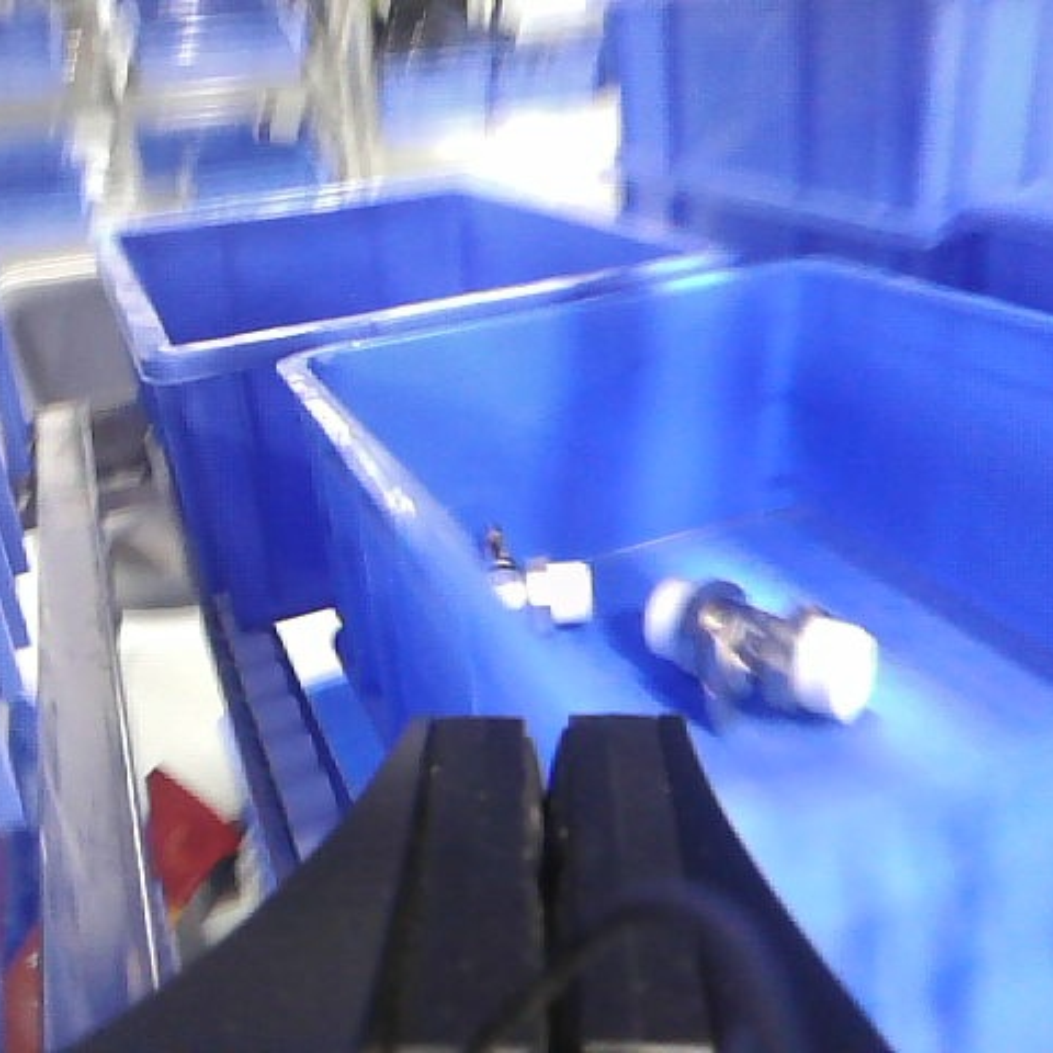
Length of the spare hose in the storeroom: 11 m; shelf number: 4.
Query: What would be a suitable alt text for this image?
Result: A black gripper beside a blue plastic bin holding metal and white fittings.
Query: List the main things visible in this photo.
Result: Blue bins, metal fittings with white ends, black gripper fingers
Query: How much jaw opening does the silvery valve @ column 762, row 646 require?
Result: roughly 4.1 cm
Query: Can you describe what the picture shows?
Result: Black gripper fingers point toward an open blue bin with a couple of metal and white parts inside, with more blue bins behind it and a blurry background.
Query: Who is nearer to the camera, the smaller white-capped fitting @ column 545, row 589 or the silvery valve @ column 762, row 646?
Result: the silvery valve
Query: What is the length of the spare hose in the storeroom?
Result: 11 m
